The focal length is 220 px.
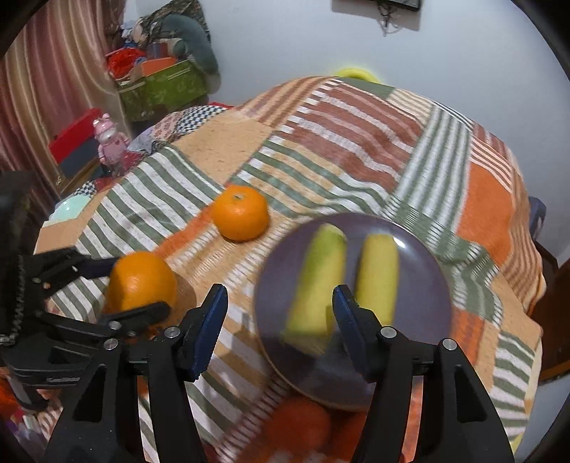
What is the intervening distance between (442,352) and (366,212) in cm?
21.2

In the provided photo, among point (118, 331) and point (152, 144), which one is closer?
point (118, 331)

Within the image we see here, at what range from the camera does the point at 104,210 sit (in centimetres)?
22.3

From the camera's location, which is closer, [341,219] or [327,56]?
[341,219]

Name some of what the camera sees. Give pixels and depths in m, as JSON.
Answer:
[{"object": "mandarin", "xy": [240, 212], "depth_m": 0.226}, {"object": "tablecloth", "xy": [357, 142], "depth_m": 0.285}, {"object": "plate", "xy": [423, 285], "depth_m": 0.180}]

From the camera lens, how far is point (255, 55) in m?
0.939

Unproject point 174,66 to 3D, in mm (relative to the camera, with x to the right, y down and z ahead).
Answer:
(-615, -999, 899)

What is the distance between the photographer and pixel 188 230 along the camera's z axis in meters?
0.248

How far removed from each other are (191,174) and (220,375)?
25.1 cm

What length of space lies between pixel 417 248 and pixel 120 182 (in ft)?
1.225

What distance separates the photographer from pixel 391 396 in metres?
0.044

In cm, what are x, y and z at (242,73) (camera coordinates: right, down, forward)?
(-21.9, -99.7, 107.1)

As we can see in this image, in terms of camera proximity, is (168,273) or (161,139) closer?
(168,273)

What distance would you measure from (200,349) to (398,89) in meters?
0.515

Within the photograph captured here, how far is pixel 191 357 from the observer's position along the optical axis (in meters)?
0.065

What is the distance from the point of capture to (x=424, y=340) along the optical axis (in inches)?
5.83

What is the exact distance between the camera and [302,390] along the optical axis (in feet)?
0.433

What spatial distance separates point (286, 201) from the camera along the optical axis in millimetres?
278
